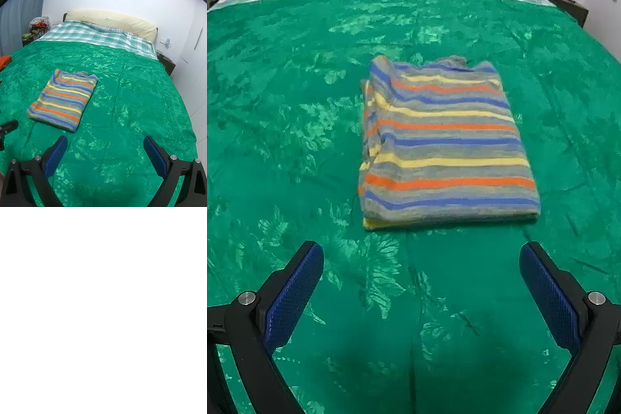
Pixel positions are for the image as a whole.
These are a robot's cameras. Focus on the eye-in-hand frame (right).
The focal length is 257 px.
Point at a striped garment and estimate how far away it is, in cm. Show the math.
Position in the image: (444, 142)
Edges: (362, 144), (519, 133)
Apparent size = sqrt((519 - 362)^2 + (144 - 133)^2) = 157 px
Real size ≈ 18.5 cm
Depth = focal length * real size / apparent size = 257 * 18.5 / 157 = 30.3 cm
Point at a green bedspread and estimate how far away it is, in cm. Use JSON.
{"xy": [257, 84], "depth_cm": 35.6}
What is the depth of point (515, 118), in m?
0.336
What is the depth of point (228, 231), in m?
0.207
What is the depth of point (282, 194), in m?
0.242
